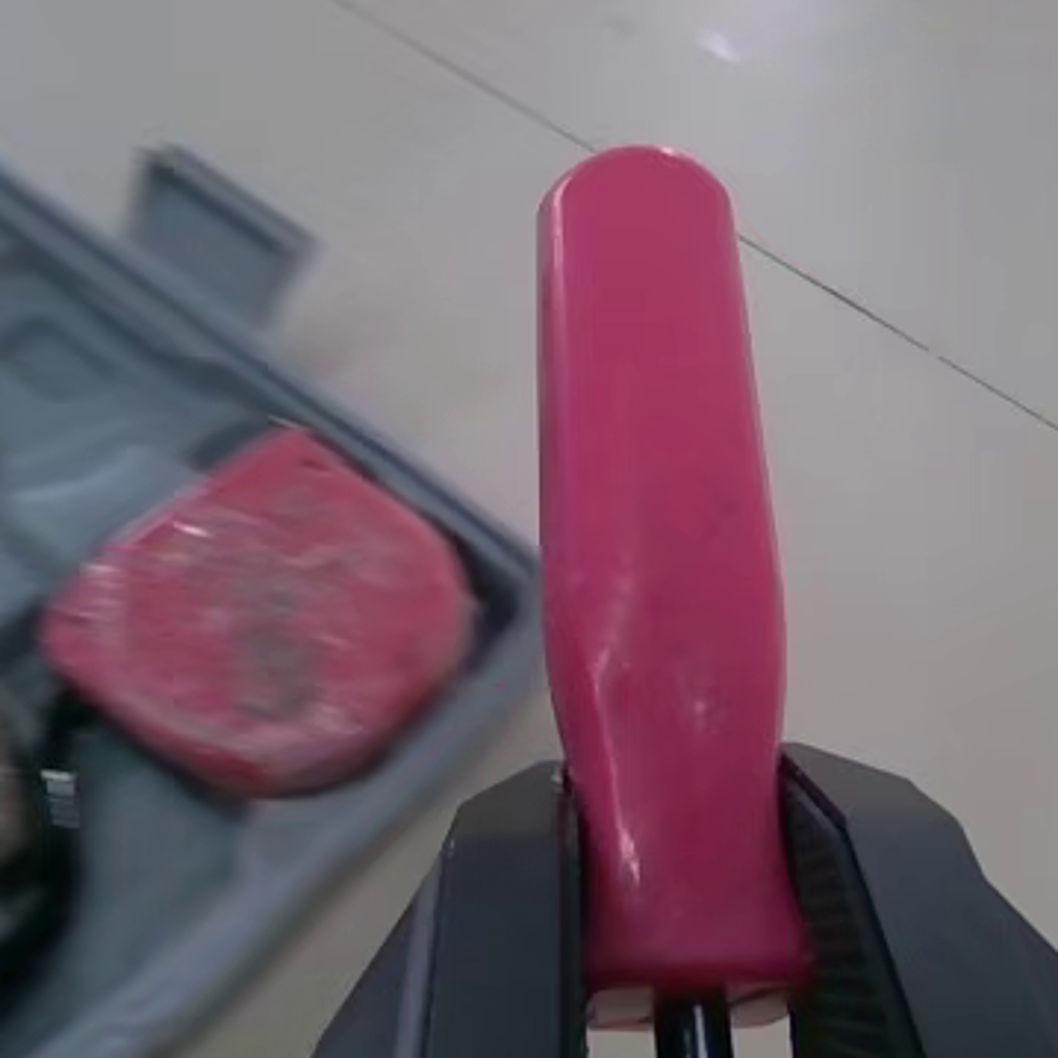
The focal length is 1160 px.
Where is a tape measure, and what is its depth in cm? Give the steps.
Pixel: (254, 614)
Opposite edges: (147, 743), (393, 498)
Apparent size = √((393 - 147)² + (743 - 498)²) = 347 px
Actual size ≈ 5.5 cm
Distance = focal length × actual size / apparent size = 1160 × 5.5 / 347 = 18.4 cm
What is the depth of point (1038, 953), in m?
0.07
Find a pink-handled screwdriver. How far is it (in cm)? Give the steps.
Pixel: (655, 573)
Opposite edges: (570, 779), (776, 763)
Apparent size = √((776 - 570)² + (779 - 763)²) = 207 px
Actual size ≈ 1.6 cm
Distance = focal length × actual size / apparent size = 1160 × 1.6 / 207 = 9.0 cm
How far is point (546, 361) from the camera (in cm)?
11.1
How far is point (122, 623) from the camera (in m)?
0.17
